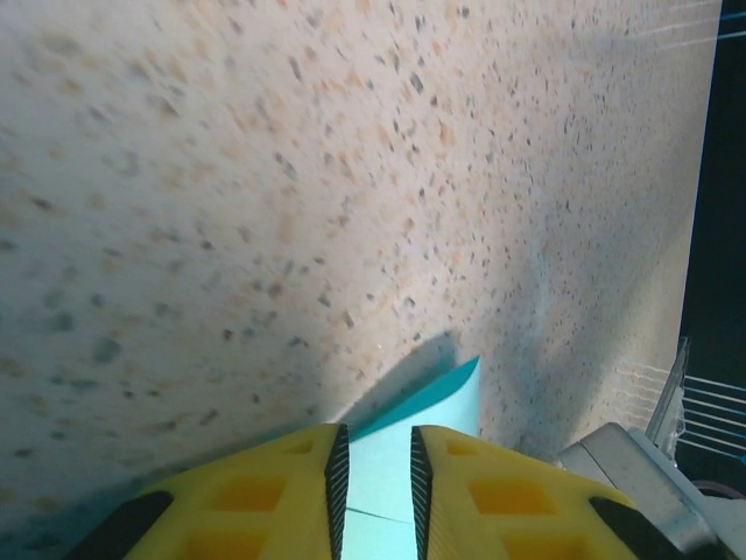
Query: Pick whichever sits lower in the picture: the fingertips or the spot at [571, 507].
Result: the spot at [571, 507]
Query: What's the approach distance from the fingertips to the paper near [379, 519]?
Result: around 10 millimeters
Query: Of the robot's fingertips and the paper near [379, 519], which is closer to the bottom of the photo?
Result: the paper near [379, 519]
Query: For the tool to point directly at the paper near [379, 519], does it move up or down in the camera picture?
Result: down
